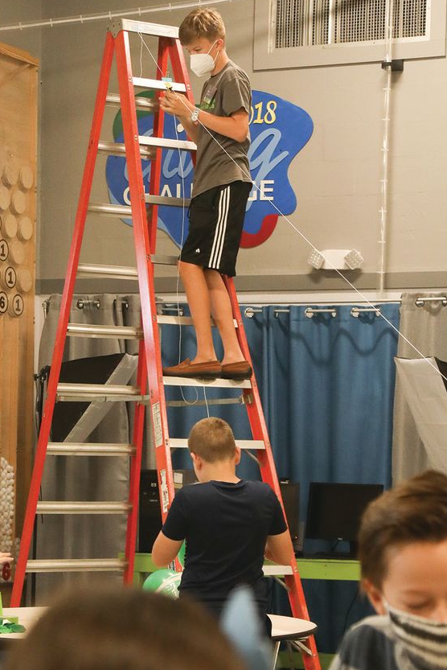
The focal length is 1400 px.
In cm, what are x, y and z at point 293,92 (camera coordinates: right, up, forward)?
(39, 136, 800)

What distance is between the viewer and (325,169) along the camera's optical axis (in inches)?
311

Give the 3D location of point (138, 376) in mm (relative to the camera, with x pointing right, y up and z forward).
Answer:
(-425, -206, 7011)

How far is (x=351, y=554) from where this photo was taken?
23.2 ft

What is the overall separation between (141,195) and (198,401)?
100 cm

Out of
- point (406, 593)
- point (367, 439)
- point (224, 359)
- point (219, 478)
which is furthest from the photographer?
point (367, 439)

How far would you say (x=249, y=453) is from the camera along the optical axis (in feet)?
23.7

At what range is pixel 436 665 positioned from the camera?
167cm

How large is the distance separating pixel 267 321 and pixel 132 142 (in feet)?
5.30

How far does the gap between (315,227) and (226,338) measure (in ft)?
5.86

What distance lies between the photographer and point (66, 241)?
8456 millimetres

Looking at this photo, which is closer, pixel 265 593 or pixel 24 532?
pixel 265 593

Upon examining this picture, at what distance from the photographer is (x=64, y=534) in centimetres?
789

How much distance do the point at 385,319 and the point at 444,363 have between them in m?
0.60

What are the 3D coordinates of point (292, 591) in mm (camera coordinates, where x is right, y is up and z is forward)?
(298, -1110, 6003)

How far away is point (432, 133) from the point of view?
7.62m

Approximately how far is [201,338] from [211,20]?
1409mm

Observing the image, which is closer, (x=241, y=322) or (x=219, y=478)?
(x=219, y=478)

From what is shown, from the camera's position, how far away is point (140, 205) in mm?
6577

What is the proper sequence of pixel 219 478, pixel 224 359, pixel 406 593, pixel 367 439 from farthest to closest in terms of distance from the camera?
pixel 367 439, pixel 224 359, pixel 219 478, pixel 406 593

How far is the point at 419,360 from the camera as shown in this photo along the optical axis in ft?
22.6

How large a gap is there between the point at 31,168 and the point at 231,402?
94.3 inches

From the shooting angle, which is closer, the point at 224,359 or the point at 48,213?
the point at 224,359
